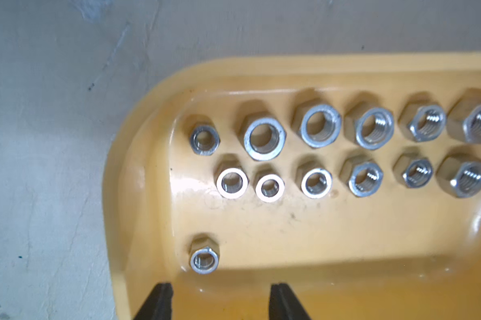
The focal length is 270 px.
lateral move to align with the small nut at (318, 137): 5 centimeters right
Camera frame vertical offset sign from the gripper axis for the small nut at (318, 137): up
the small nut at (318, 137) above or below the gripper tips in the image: above
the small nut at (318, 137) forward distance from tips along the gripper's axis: 8 centimeters
